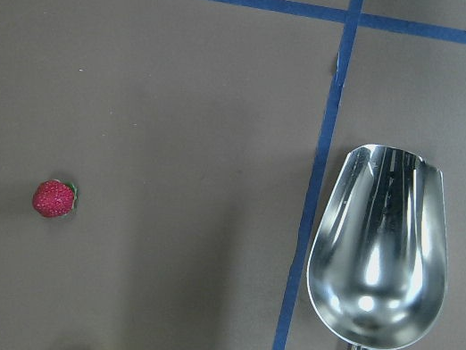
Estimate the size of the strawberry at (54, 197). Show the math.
Physical span ~ 3.1 cm
Edges: (54, 179), (54, 217)
Span in pixels = 217 - 179 = 38 px
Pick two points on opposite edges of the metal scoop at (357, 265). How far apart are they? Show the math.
Physical span ~ 10.4 cm
Edges: (307, 265), (447, 265)
Span in pixels = 447 - 307 = 140 px
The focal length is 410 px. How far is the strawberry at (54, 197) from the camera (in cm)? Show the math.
Distance from the camera = focal length * physical span / span in pixels = 410 * 3.1 / 38 = 33.4 cm
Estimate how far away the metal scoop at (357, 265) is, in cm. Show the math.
Distance from the camera = focal length * physical span / span in pixels = 410 * 10.4 / 140 = 30.5 cm
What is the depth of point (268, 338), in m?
0.343
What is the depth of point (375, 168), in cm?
31.8
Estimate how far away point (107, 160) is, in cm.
35.3
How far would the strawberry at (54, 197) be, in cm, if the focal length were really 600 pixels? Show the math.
Distance from the camera = focal length * physical span / span in pixels = 600 * 3.1 / 38 = 48.9 cm
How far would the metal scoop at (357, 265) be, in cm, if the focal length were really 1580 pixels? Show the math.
Distance from the camera = focal length * physical span / span in pixels = 1580 * 10.4 / 140 = 117.4 cm
